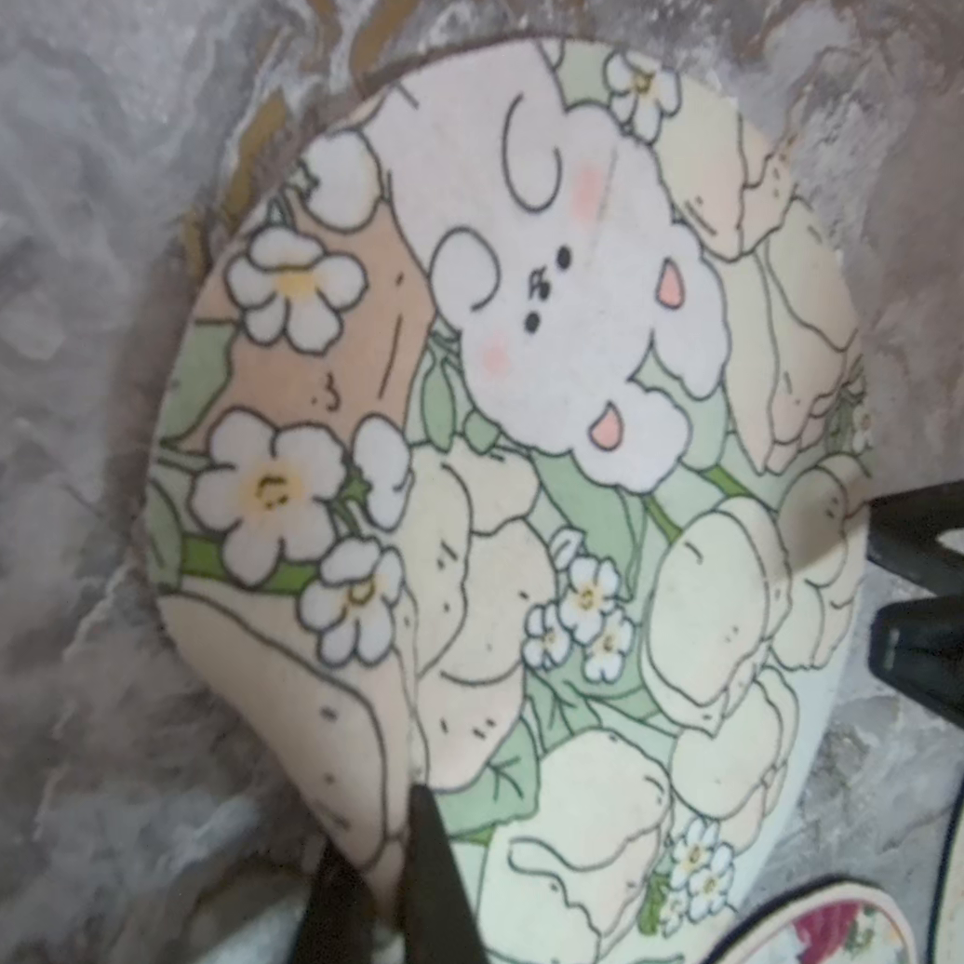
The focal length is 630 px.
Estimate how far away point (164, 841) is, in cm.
8.4
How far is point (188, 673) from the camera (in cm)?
8.3
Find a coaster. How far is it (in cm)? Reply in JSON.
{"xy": [508, 491], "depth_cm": 10.2}
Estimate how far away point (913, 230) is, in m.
0.149
